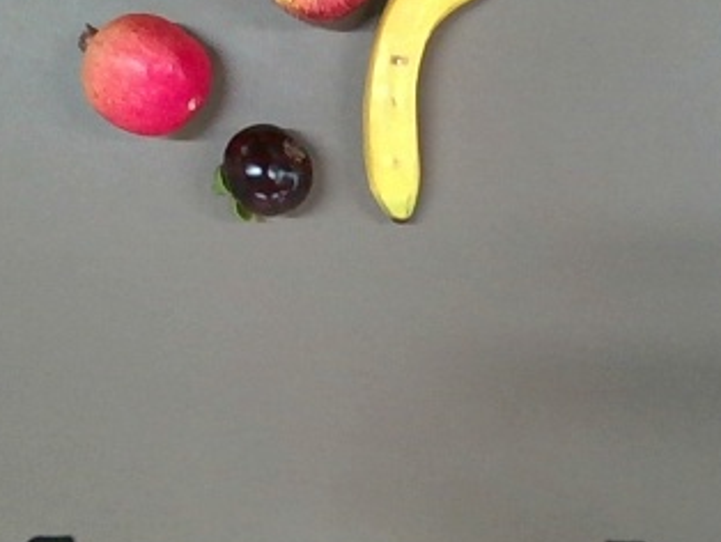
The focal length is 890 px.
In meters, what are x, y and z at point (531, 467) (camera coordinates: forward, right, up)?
(0.645, 0.125, -0.142)

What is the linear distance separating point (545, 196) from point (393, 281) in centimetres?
12.1

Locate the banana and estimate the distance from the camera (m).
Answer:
(400, 83), 0.571 m

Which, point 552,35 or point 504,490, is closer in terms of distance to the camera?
point 552,35

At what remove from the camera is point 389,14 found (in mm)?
565

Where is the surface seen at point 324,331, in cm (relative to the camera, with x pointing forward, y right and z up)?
(64.0, -2.5, -4.3)

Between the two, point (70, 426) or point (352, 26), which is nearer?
point (352, 26)

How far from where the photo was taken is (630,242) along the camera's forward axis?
24.11 inches

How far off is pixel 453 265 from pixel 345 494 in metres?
0.19

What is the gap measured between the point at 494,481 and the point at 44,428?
1.095ft

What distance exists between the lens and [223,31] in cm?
61.1

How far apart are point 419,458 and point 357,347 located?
93 millimetres

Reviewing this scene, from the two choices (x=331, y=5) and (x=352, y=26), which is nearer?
(x=331, y=5)

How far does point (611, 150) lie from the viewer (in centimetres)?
60.3

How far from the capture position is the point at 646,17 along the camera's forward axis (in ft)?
1.93

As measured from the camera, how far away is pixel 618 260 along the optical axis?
615 millimetres

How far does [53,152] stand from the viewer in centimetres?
63.4

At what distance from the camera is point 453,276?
626 millimetres
